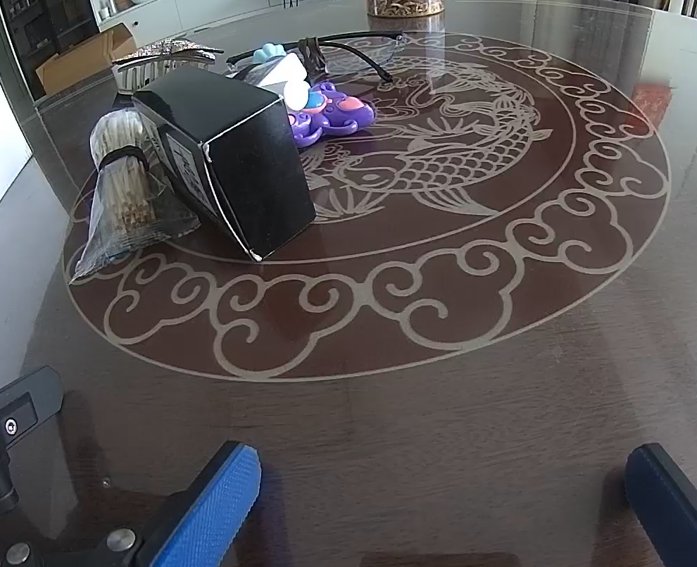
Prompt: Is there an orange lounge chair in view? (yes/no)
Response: no

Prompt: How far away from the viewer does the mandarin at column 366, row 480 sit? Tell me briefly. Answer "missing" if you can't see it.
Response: missing

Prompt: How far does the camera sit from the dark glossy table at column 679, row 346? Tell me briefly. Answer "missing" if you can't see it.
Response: It's roughly 0.115 m from the lens.

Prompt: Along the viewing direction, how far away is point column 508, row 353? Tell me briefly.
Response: Its depth is about 0.127 m.

